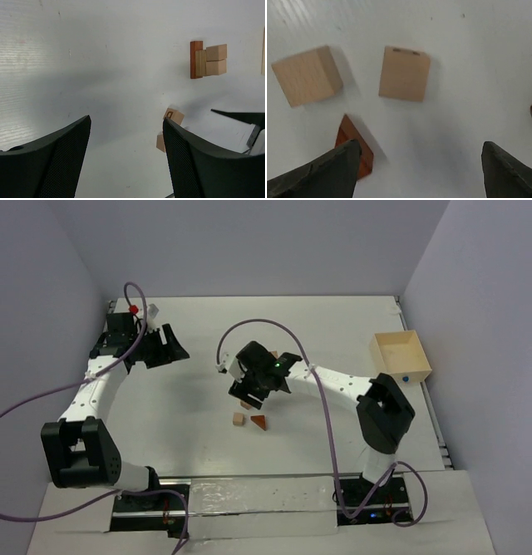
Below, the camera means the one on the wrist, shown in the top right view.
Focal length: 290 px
the tan cube near 307,76 approach-axis distance ahead of gripper ... 5.0 centimeters
left or right from the jaws to the tan cube near 307,76 ... Left
